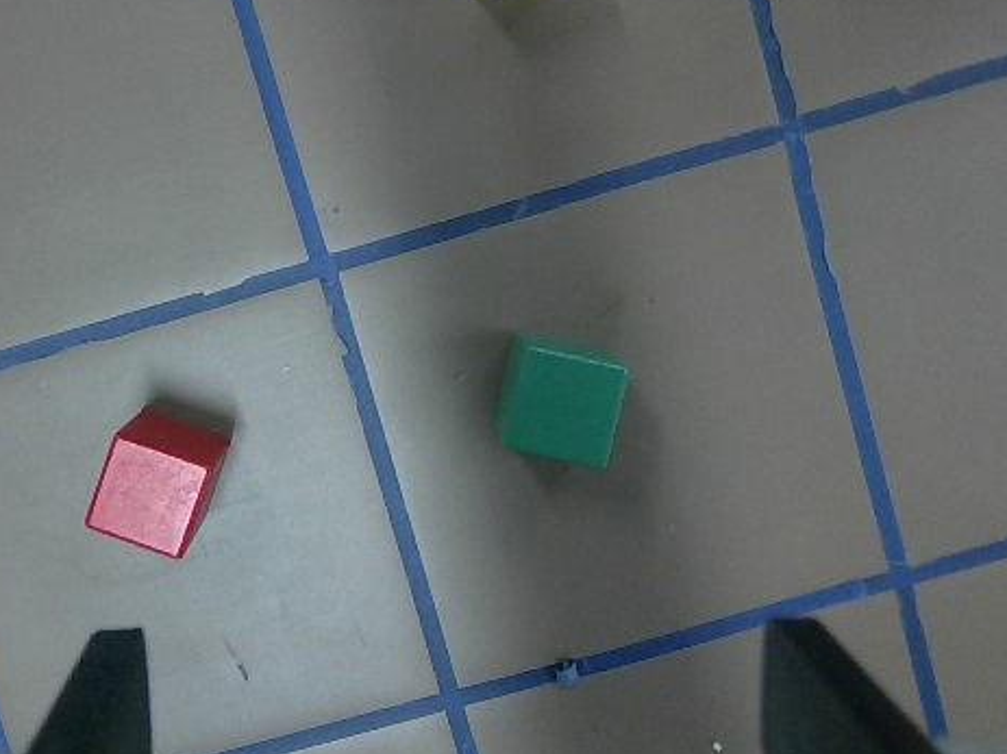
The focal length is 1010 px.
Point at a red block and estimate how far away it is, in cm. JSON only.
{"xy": [162, 466], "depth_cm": 46.6}
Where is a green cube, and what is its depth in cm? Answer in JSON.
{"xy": [564, 394], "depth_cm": 45.7}
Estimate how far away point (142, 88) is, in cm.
50.1
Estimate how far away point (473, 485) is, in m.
0.52
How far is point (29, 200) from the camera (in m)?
0.51
